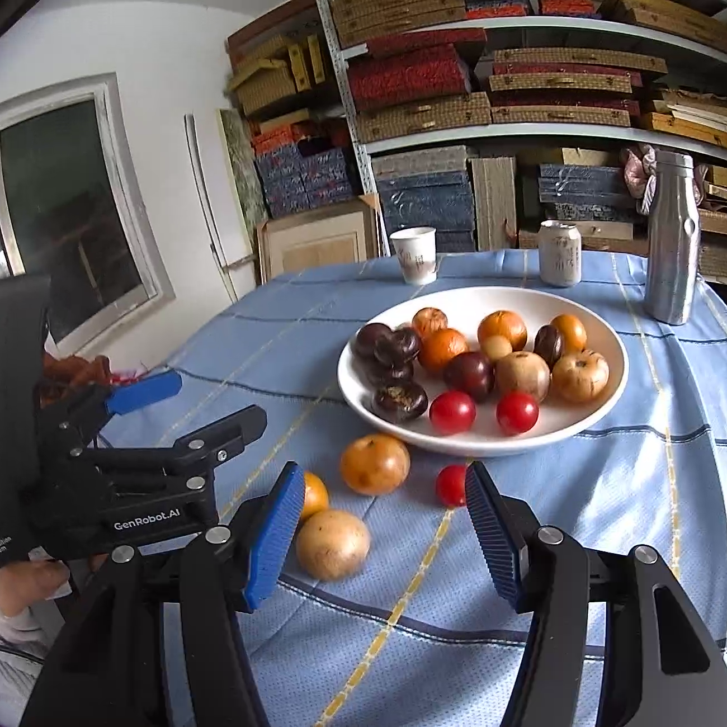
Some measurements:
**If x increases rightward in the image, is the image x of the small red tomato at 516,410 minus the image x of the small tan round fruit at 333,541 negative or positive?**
positive

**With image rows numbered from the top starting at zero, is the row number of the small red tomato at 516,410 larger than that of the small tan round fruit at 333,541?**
no

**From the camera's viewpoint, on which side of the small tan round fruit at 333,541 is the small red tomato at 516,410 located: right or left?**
right

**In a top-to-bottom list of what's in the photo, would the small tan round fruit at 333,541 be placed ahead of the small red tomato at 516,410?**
no

